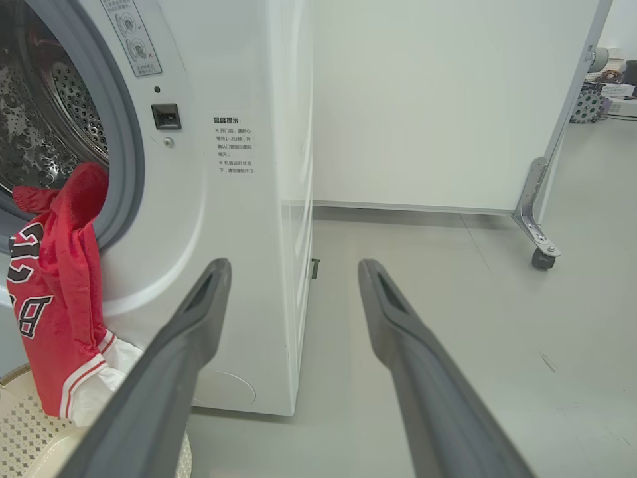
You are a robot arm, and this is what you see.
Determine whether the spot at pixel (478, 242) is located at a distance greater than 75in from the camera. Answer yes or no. no
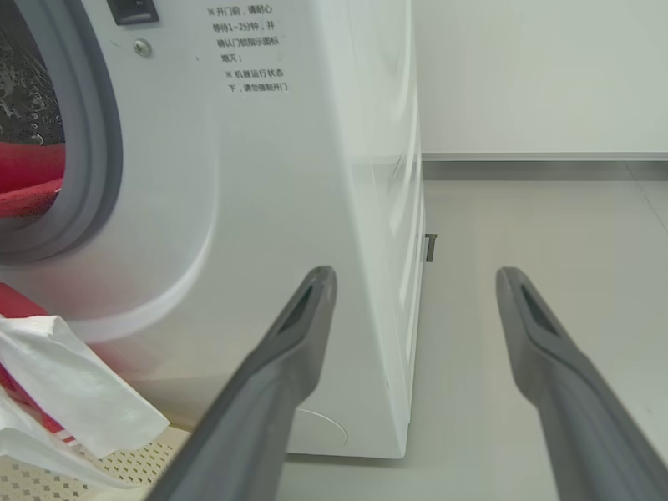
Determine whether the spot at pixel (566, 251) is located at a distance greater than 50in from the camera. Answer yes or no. no
